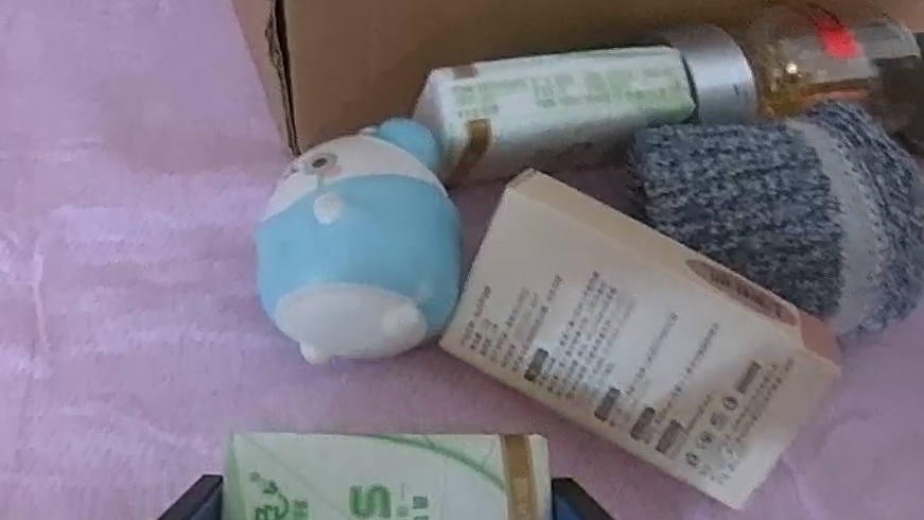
Do you know how wide the blue toy is? A rough figure will do.
4 cm
